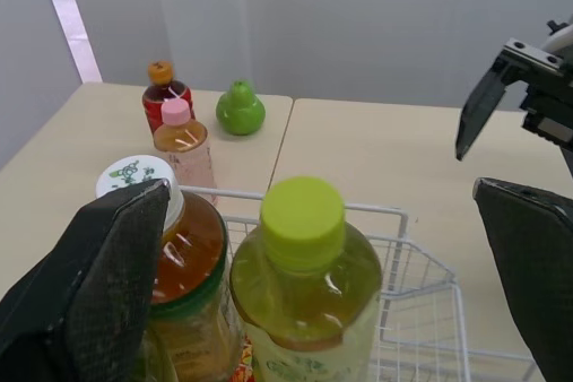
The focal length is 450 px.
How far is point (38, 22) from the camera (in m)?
0.792
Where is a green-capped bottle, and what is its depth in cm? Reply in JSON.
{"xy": [304, 270], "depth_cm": 15.2}
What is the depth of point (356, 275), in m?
0.169
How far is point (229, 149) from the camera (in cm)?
62.5
